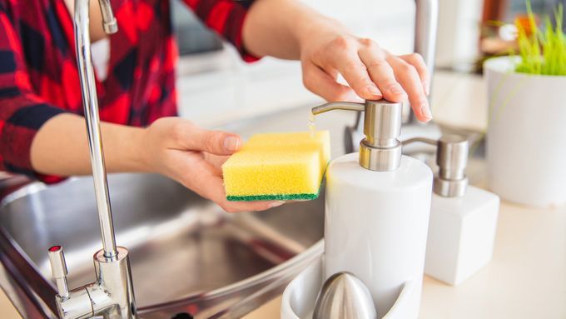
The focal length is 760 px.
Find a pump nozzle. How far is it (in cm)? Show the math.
Pixel: (375, 132)
Edges: (354, 102), (399, 165)
Size in pixels = √((399 − 354)² + (165 − 102)²) = 77 px
Actual size ≈ 6.5 cm
Depth = focal length × actual size / size in pixels = 760 × 6.5 / 77 = 64.2 cm
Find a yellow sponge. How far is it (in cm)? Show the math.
Pixel: (278, 166)
Edges: (224, 181), (330, 152)
Size in pixels = √((330 − 224)² + (181 − 152)²) = 110 px
Actual size ≈ 9.5 cm
Depth = focal length × actual size / size in pixels = 760 × 9.5 / 110 = 65.6 cm
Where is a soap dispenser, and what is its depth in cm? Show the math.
Pixel: (459, 216)
Edges: (454, 135), (460, 281)
Size in pixels = √((460 − 454)² + (281 − 135)²) = 146 px
Actual size ≈ 14.7 cm
Depth = focal length × actual size / size in pixels = 760 × 14.7 / 146 = 76.5 cm
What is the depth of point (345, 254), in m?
0.66
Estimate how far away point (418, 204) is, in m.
0.64
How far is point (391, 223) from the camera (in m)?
0.64
